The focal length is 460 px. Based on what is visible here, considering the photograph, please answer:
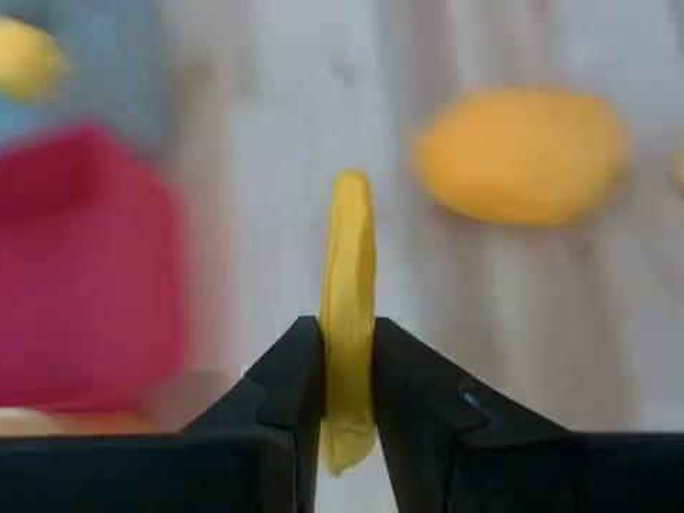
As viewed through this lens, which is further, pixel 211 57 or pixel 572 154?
pixel 211 57

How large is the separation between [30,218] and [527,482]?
32.7 cm

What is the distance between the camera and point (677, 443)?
1.46 inches

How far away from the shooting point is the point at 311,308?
0.748 ft

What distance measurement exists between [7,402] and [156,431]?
0.364ft

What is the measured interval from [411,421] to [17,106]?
1.155ft

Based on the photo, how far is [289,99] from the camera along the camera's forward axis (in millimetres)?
250

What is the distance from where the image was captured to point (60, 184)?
9.69 inches

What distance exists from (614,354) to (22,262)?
329 mm

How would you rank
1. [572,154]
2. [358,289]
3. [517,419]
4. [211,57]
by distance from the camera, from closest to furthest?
[517,419]
[358,289]
[572,154]
[211,57]

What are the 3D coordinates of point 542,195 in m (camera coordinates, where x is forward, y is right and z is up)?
(0.170, 0.071, 0.021)

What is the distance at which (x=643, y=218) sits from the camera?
0.199 metres

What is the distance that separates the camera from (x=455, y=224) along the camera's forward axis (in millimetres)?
217

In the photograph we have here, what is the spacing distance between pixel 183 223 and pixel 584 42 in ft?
0.708

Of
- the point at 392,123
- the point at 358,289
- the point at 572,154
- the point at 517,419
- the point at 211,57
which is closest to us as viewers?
the point at 517,419

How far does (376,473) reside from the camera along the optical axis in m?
0.208

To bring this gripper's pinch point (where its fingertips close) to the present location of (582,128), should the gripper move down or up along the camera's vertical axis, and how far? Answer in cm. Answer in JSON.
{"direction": "up", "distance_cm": 6.4}

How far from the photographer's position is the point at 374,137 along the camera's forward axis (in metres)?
0.234

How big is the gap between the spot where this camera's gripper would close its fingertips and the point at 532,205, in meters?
0.102

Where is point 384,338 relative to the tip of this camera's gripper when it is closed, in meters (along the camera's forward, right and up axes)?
(-0.016, 0.008, 0.004)

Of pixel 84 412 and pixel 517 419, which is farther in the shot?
pixel 84 412

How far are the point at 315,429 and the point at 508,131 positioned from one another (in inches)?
5.22

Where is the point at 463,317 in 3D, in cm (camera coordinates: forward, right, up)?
(21.0, 5.3, -2.7)

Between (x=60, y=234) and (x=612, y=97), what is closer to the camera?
(x=612, y=97)

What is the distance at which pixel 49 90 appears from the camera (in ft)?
0.846

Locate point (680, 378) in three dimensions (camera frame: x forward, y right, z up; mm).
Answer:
(186, 129, -47)

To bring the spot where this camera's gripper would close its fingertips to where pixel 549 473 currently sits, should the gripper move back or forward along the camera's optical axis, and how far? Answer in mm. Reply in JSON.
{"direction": "back", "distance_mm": 69}
